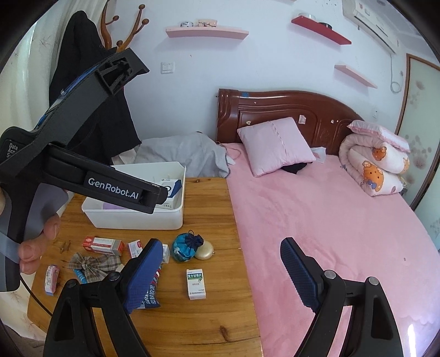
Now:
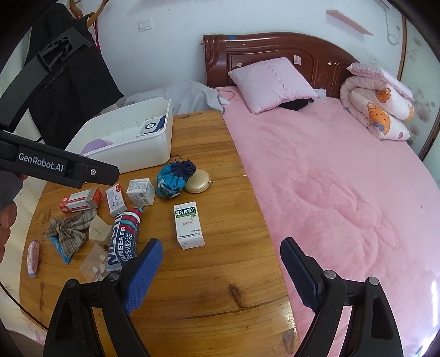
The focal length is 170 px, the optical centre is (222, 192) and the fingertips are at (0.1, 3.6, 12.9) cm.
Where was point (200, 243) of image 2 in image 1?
[202, 297]
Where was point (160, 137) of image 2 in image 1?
[177, 212]
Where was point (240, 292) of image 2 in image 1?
[227, 331]
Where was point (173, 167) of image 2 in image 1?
[186, 239]
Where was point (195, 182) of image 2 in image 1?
[202, 251]
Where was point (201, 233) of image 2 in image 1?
[204, 291]
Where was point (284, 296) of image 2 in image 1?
[257, 336]
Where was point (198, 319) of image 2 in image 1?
[197, 346]
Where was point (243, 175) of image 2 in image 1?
[238, 248]
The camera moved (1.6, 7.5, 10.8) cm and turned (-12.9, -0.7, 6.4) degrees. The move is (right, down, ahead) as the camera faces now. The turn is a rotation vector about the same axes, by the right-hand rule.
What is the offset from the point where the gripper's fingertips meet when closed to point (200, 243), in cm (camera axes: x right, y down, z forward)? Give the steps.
In image 1: (202, 297)
Lens distortion: large, but it has little effect on this depth
Corrected for the turn = (202, 297) rotated by (12.9, 0.7, -6.4) degrees = (215, 251)
Disparity in x = 215 - 200 = 15 px
Pixels from centre = 215 - 222 = -7 px
Depth = (focal length * move right - pixels from centre * move ahead) / disparity = (170 * 1.6 - (-7) * 10.8) / 15 = (272 - (-75.6)) / 15 = 347.6 / 15 = 23.2 cm
Right of the camera ≈ -3.2 cm
Down from the camera ≈ 7.2 cm
From the fingertips = (right, down, depth) - fingertips = (-3.2, 7.2, 23.2) - (0.1, 3.6, 12.9) = (-3.3, 3.6, 10.3) cm
Between the fingers? no
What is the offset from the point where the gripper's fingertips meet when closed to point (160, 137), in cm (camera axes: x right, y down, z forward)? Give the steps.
In image 1: (177, 212)
Lens distortion: too large to triangulate
Depth ≈ 29.6 cm
Right of the camera ≈ -11.9 cm
Down from the camera ≈ -10.5 cm
From the fingertips = (right, down, depth) - fingertips = (-11.9, -10.5, 29.6) - (0.1, 3.6, 12.9) = (-12.0, -14.1, 16.7) cm
Between the fingers? no
